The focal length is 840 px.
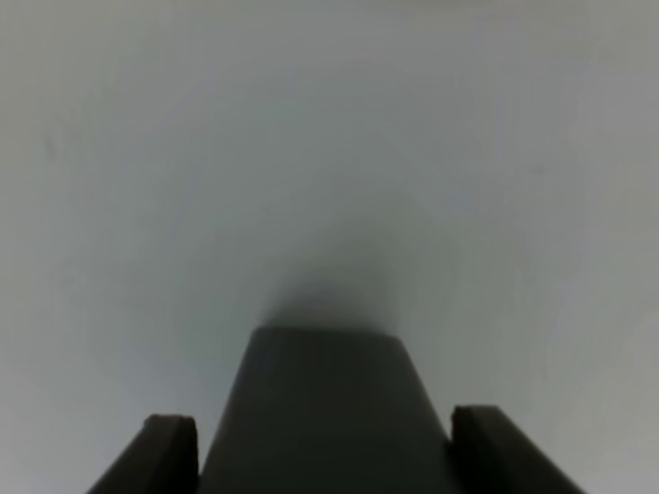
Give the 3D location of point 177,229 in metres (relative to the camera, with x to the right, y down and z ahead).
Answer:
(-0.029, -0.003, 0.160)

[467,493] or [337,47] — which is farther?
[337,47]

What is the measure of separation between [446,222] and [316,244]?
25 millimetres

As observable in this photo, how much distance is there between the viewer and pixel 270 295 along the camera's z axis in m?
0.162

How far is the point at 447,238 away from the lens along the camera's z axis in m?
0.162

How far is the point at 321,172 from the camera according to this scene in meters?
0.159

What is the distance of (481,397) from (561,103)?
0.193ft

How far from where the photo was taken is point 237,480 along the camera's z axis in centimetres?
8.9

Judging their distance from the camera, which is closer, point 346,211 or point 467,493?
point 467,493

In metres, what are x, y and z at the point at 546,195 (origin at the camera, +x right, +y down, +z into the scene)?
(0.041, -0.010, 0.161)

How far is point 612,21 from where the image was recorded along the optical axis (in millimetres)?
157

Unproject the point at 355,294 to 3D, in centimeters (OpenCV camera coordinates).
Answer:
(0.5, 0.9, 16.3)

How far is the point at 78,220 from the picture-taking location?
0.159 metres

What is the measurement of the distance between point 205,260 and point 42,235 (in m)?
0.031

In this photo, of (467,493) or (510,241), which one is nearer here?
(467,493)

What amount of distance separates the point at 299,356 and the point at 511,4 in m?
0.075

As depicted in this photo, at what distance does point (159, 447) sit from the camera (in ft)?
0.349

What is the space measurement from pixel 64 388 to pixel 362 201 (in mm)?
69

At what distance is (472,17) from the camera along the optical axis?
0.512ft

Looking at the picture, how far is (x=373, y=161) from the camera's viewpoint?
0.159 meters

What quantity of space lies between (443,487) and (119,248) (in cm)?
8.7
